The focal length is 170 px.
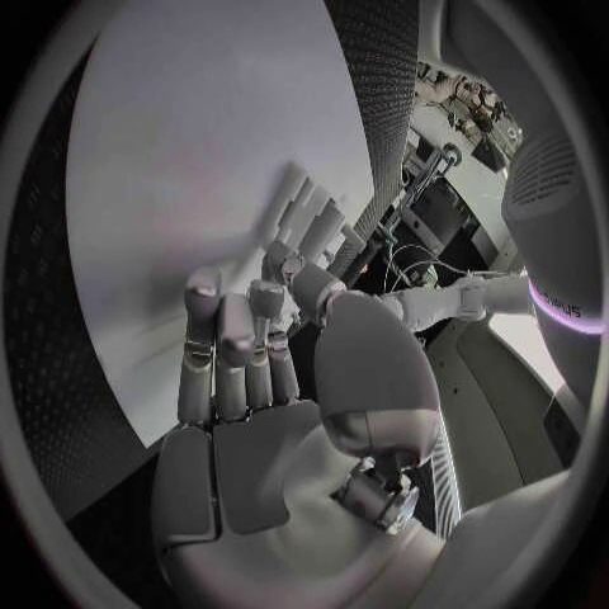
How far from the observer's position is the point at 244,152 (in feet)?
0.228

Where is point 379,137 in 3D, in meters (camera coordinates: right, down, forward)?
(0.106, -0.178, 0.172)

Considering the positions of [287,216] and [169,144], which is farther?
[287,216]

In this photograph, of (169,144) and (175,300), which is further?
(175,300)

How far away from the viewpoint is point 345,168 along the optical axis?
0.505 ft

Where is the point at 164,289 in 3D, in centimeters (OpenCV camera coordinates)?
(-7.8, -0.7, 8.0)

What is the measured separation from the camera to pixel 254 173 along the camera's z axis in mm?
83

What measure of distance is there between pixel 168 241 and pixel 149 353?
0.246 ft

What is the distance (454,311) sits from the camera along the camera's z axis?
0.417m

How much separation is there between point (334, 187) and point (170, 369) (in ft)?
0.718

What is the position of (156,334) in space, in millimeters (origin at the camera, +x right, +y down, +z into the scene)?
(-98, 16, 92)

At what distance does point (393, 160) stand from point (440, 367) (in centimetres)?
286.9

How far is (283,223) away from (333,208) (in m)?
0.045

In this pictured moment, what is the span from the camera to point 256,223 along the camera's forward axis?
4.47 inches

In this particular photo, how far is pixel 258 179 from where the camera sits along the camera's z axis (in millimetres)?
88

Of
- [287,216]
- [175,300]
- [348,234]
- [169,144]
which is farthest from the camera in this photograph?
[348,234]

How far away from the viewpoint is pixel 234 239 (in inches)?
4.14

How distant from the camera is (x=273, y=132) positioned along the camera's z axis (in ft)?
0.239

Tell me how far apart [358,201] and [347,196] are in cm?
6.6

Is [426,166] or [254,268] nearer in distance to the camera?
[254,268]

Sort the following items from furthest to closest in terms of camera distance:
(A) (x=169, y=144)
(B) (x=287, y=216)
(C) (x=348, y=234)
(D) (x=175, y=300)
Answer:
(C) (x=348, y=234), (B) (x=287, y=216), (D) (x=175, y=300), (A) (x=169, y=144)

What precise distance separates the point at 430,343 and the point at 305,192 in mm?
3301

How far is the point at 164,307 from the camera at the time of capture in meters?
0.087
